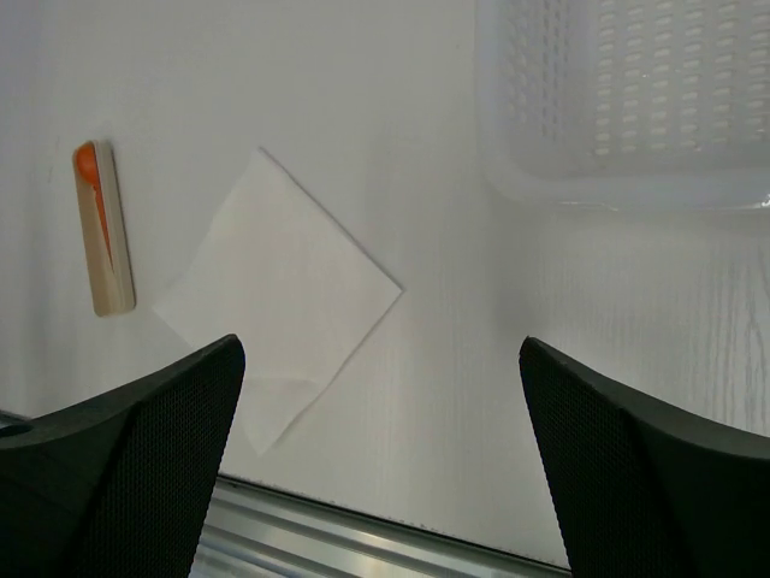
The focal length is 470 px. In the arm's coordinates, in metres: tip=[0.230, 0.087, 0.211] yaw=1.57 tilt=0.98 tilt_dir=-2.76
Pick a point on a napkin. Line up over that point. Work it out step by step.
Napkin: pixel (277, 277)
Where the gripper would land: (520, 317)
Gap right in the picture ≈ -0.215 m
Gap up in the picture ≈ 0.028 m
Picture right, in the arm's axes = (cos(yaw), sin(yaw)) = (cos(1.57), sin(1.57)) = (0.001, 1.000)
Picture up, in the arm's axes = (-sin(yaw), cos(yaw)) = (-1.000, 0.001)
Move = gap right × picture right + gap up × picture up = -0.215 × (0.001, 1.000) + 0.028 × (-1.000, 0.001) = (-0.028, -0.215) m
Goal = tip + move = (0.230, 0.087) + (-0.028, -0.215) = (0.202, -0.128) m
Distance to move = √((-0.028)² + (-0.215)²) = 0.217 m
Lined up already (within 0.02 m)? 0.217 ≥ 0.02, so no
